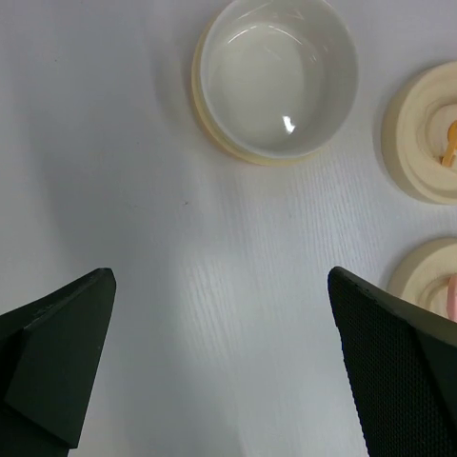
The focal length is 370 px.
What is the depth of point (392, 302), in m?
0.104
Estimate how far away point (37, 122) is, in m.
0.274
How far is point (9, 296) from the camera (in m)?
0.286
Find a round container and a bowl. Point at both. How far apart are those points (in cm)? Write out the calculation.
Round container: pixel (412, 151), depth ≈ 30.2 cm
Bowl: pixel (274, 73), depth ≈ 28.3 cm
Offset across the image ≈ 12.9 cm
Depth offset = 30.2 − 28.3 = 1.9 cm
Straight-line distance = √(offset across the image² + depth offset²) = √(12.9² + 1.9²) = 13.0 cm
